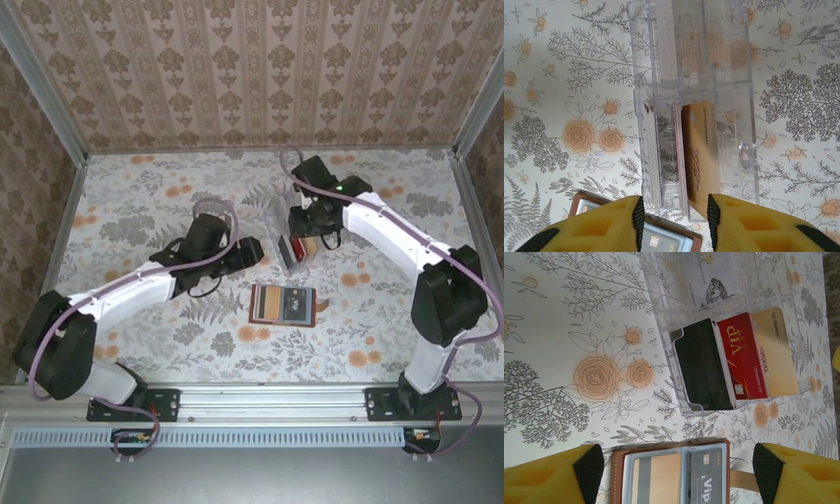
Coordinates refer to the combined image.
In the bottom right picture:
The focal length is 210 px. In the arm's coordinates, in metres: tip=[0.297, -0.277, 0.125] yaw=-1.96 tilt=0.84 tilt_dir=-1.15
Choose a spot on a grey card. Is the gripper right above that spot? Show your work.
Grey card: at (706, 480)
Where the gripper would land: (601, 430)
Offset right in the picture ≈ 0.116 m
Offset up in the picture ≈ -0.066 m
Picture right, in the arm's axes = (cos(yaw), sin(yaw)) = (cos(-1.96), sin(-1.96)) = (-0.379, -0.925)
Picture up, in the arm's axes = (-sin(yaw), cos(yaw)) = (0.925, -0.379)
Move = offset right × picture right + offset up × picture up = 0.116 × (-0.379, -0.925) + (-0.066) × (0.925, -0.379) = (-0.105, -0.082) m
Goal = tip + move = (0.297, -0.277) + (-0.105, -0.082) = (0.192, -0.359) m
Distance to move = √((-0.105)² + (-0.082)²) = 0.133 m
Lined up (within 0.02 m)? 0.133 ≥ 0.02, so no
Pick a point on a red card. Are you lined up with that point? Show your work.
Red card: at (743, 354)
Where the gripper would land: (601, 430)
Offset right in the picture ≈ 0.120 m
Offset up in the picture ≈ 0.071 m
Picture right, in the arm's axes = (cos(yaw), sin(yaw)) = (cos(-1.96), sin(-1.96)) = (-0.379, -0.925)
Picture up, in the arm's axes = (-sin(yaw), cos(yaw)) = (0.925, -0.379)
Move = offset right × picture right + offset up × picture up = 0.120 × (-0.379, -0.925) + 0.071 × (0.925, -0.379) = (0.020, -0.138) m
Goal = tip + move = (0.297, -0.277) + (0.020, -0.138) = (0.317, -0.415) m
Distance to move = √(0.020² + (-0.138)²) = 0.139 m
Lined up (within 0.02 m)? 0.139 ≥ 0.02, so no
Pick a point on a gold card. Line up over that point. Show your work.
Gold card: at (774, 351)
Where the gripper would land: (601, 430)
Offset right in the picture ≈ 0.140 m
Offset up in the picture ≈ 0.072 m
Picture right, in the arm's axes = (cos(yaw), sin(yaw)) = (cos(-1.96), sin(-1.96)) = (-0.379, -0.925)
Picture up, in the arm's axes = (-sin(yaw), cos(yaw)) = (0.925, -0.379)
Move = offset right × picture right + offset up × picture up = 0.140 × (-0.379, -0.925) + 0.072 × (0.925, -0.379) = (0.014, -0.157) m
Goal = tip + move = (0.297, -0.277) + (0.014, -0.157) = (0.311, -0.434) m
Distance to move = √(0.014² + (-0.157)²) = 0.158 m
Lined up to begin with (within 0.02 m)? 0.158 ≥ 0.02, so no
